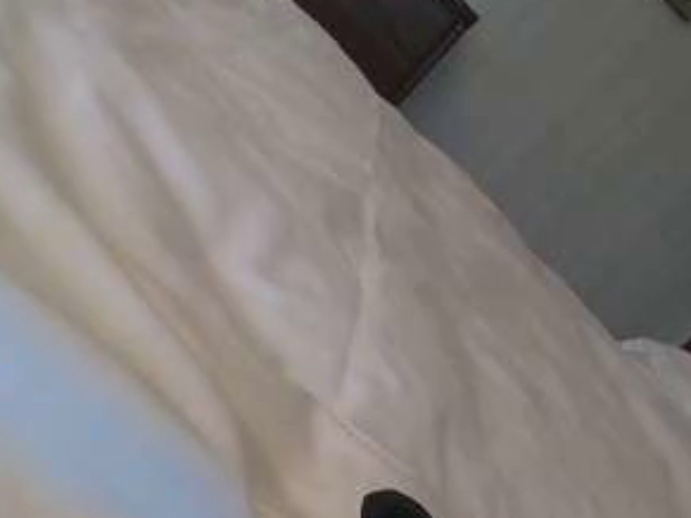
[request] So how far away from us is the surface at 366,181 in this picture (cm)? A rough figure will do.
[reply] Around 74 cm
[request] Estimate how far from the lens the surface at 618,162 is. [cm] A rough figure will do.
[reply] Around 356 cm
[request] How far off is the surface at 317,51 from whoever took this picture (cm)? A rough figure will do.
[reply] Around 118 cm
